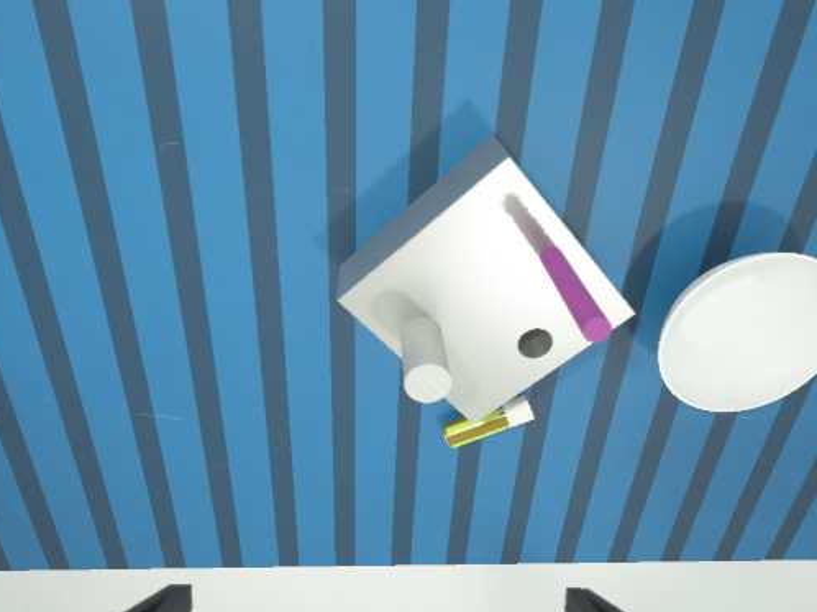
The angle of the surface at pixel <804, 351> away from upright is 32 deg.
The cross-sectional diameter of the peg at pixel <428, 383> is 1.9 centimetres.
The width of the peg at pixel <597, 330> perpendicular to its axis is 1.0 centimetres.
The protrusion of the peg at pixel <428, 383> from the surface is 3.7 centimetres.
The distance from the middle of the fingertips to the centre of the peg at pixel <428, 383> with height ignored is 5.1 centimetres.
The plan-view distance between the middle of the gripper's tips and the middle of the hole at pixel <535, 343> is 9.1 centimetres.
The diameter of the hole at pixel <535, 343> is 1.7 centimetres.
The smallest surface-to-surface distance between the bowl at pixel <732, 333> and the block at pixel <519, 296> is 2.0 centimetres.
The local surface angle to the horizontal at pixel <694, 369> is 51 deg.
